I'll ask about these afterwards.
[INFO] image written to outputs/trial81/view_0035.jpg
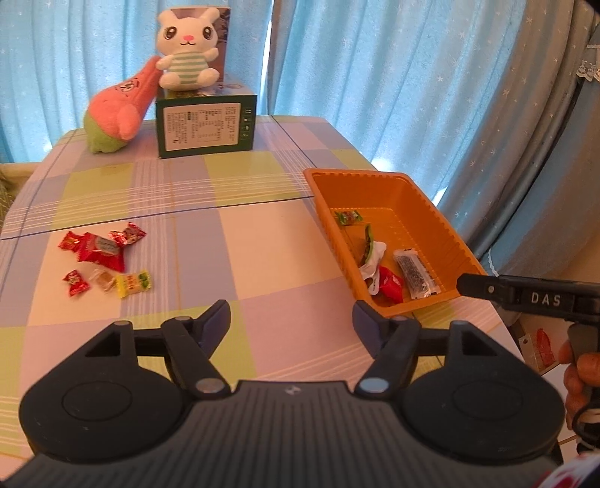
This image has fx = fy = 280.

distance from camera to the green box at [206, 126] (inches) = 20.2
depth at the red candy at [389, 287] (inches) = 13.4
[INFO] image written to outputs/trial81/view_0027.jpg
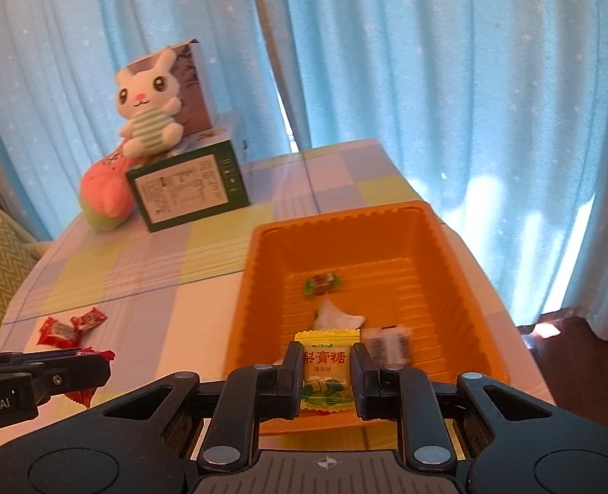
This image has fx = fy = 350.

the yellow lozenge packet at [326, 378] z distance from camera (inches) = 4.9
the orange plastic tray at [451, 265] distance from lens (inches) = 12.7
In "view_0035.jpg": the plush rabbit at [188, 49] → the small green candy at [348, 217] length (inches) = 17.1
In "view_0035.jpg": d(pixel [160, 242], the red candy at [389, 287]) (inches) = 12.5
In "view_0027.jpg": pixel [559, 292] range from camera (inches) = 39.4
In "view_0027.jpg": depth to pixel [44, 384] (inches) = 4.6
